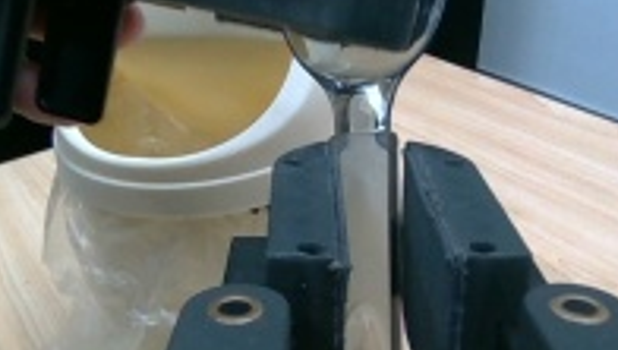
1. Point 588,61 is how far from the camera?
Approximately 1.72 meters
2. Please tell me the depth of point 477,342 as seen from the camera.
Approximately 0.08 meters
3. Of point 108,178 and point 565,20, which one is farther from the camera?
Point 565,20
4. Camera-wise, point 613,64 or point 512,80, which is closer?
Point 613,64
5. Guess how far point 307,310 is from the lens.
Approximately 0.08 meters
